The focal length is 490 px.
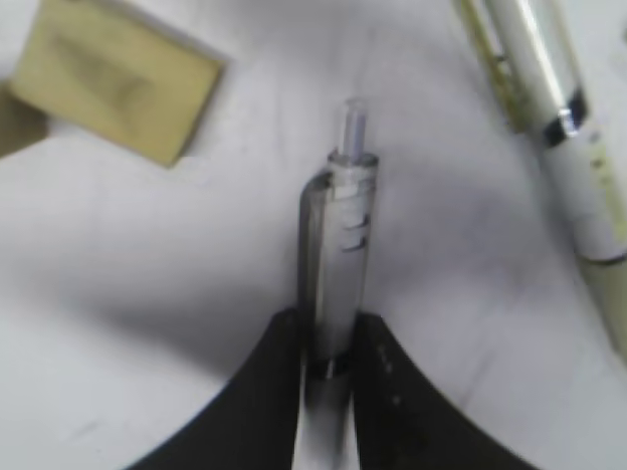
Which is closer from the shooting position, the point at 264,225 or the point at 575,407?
the point at 264,225

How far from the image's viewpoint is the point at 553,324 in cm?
12.7

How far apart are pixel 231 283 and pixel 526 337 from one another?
0.08 m

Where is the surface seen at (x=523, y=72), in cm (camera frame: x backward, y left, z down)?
(-9.8, -4.2, -3.2)

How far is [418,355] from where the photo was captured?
0.13 metres

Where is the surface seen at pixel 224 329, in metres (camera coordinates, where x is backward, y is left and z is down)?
(-0.122, 0.022, 0.023)

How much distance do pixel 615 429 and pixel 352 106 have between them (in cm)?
12.0

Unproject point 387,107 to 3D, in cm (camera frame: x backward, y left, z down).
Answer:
(-10.2, -1.5, -2.7)

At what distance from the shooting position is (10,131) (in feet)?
0.29

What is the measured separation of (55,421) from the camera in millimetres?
129

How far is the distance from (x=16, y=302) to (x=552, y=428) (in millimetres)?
142

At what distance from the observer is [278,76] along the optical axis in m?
0.10

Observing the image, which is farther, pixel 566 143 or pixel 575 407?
pixel 575 407

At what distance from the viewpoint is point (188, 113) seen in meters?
0.09

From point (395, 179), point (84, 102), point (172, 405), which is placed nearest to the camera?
point (84, 102)

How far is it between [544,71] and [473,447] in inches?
2.80

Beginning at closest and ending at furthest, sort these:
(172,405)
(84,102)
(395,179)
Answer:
(84,102) < (395,179) < (172,405)

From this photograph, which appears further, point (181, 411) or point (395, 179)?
point (181, 411)

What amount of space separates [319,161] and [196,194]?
0.091 ft

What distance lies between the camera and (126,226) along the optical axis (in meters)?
0.11

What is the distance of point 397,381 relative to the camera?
0.287ft

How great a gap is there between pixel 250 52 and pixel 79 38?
3.0 centimetres

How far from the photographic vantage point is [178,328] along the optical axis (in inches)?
4.75
